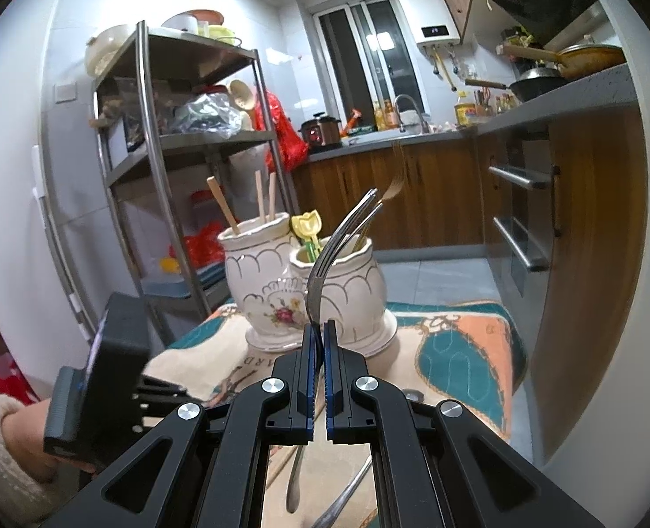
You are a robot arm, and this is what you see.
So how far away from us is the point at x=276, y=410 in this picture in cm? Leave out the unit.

7.4

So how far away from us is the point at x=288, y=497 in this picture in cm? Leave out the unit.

13.8

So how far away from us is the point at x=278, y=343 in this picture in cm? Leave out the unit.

29.7

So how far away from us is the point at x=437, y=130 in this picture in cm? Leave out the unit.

163.0

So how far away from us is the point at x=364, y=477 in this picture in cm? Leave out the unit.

14.6

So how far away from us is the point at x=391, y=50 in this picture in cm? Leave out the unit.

171.4

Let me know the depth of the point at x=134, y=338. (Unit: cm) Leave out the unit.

10.9

